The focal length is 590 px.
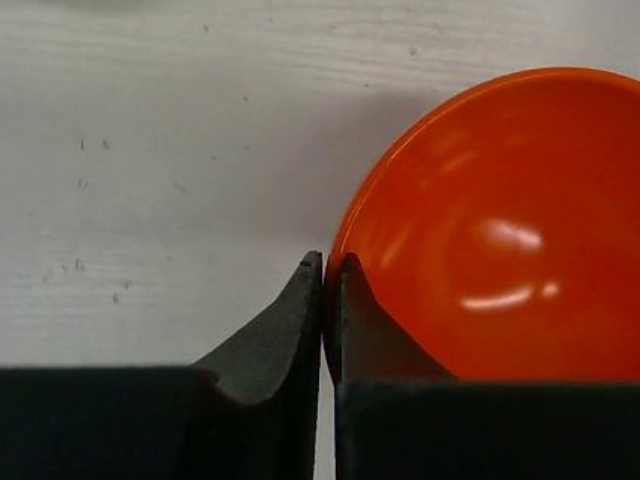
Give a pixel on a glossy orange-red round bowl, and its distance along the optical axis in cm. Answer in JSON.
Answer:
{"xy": [562, 232], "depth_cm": 16.7}

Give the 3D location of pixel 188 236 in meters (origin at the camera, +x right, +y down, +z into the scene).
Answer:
(-0.049, -0.001, 0.226)

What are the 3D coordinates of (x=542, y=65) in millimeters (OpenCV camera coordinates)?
(87, -68, 219)

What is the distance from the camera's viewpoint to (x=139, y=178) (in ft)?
0.718

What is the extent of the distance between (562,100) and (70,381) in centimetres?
13.4

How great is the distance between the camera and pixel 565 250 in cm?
16.8

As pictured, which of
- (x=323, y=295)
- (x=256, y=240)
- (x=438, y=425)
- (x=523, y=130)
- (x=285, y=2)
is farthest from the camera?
(x=256, y=240)

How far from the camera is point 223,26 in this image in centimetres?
20.8

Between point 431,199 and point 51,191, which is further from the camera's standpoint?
point 51,191

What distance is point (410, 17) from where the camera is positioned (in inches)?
8.32

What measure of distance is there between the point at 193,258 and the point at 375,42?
0.348ft

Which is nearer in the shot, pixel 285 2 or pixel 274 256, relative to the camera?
pixel 285 2

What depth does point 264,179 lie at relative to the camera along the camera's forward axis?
0.729 ft

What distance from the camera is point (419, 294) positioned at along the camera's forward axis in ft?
0.545

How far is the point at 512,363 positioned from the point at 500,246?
3.5cm

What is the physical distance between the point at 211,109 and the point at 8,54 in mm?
71

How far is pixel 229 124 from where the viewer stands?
21.6cm

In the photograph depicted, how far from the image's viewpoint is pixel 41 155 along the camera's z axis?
214mm
